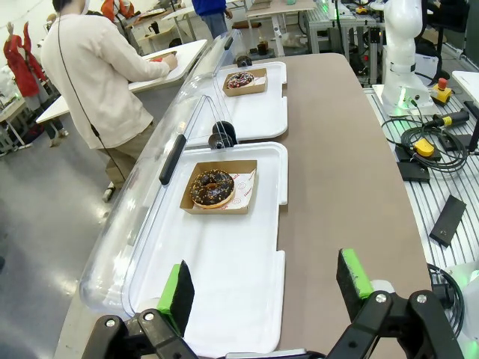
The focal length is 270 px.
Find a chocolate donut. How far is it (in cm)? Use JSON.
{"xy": [212, 188], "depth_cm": 54.8}
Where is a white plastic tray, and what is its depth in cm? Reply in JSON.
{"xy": [258, 115], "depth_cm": 73.5}
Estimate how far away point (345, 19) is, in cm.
187.5
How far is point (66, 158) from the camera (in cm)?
269.3
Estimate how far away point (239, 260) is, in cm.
45.1
